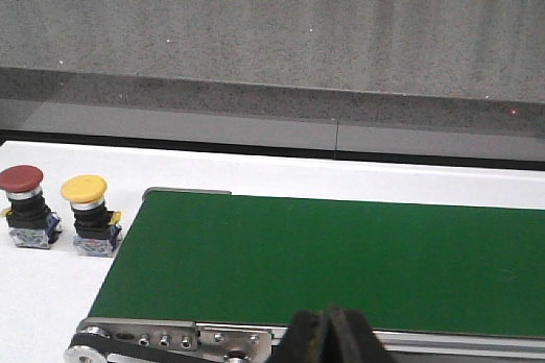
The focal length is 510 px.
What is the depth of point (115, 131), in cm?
64.9
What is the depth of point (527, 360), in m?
0.373
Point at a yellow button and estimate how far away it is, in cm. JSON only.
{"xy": [83, 188], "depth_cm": 45.9}
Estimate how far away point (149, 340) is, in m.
0.356
